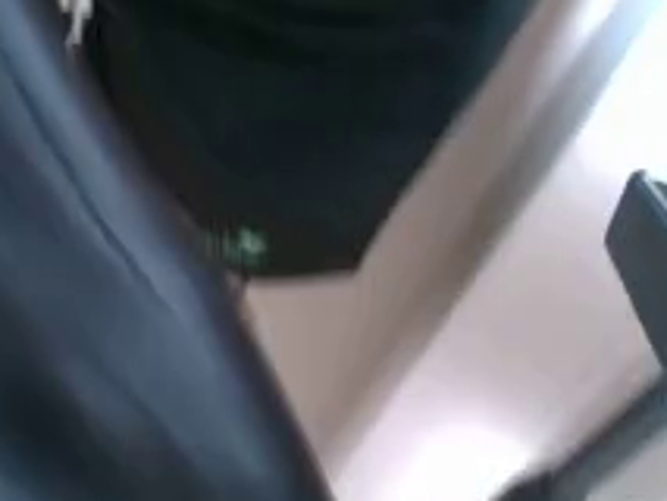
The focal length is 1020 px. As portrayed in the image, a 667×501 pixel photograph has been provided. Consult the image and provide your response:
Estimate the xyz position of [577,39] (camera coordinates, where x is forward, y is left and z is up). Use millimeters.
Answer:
(687, -153, 136)

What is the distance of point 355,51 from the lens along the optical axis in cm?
61.1

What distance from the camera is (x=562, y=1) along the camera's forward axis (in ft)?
2.208

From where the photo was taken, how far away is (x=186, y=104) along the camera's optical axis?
0.646 m

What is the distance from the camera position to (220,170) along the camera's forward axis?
67.1cm

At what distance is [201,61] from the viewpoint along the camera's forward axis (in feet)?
2.059

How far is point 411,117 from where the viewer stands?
643 mm

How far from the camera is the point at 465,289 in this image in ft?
2.525

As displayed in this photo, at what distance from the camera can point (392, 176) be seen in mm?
676

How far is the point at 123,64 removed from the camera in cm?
63.8

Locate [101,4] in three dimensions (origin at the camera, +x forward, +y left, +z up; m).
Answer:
(0.609, 0.143, 0.151)

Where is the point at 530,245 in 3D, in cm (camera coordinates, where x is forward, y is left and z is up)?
(71.4, -12.9, 0.3)
